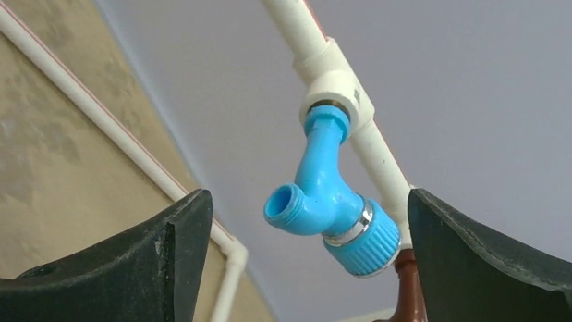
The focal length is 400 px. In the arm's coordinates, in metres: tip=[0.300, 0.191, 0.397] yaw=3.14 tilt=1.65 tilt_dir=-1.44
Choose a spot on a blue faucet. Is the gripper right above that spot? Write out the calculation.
Blue faucet: pixel (331, 203)
Spot straight below the gripper: left of the picture
Gap right in the picture ≈ 0.034 m
Gap up in the picture ≈ 0.025 m
Picture right, in the arm's axes = (cos(yaw), sin(yaw)) = (cos(3.14), sin(3.14)) = (-1.000, 0.002)
Picture up, in the arm's axes = (-sin(yaw), cos(yaw)) = (-0.002, -1.000)
Move = gap right × picture right + gap up × picture up = 0.034 × (-1.000, 0.002) + 0.025 × (-0.002, -1.000) = (-0.034, -0.025) m
Goal = tip + move = (0.300, 0.191) + (-0.034, -0.025) = (0.266, 0.166) m
Length of the move = √((-0.034)² + (-0.025)²) = 0.042 m
Lined up (within 0.02 m)? 0.042 ≥ 0.02, so no
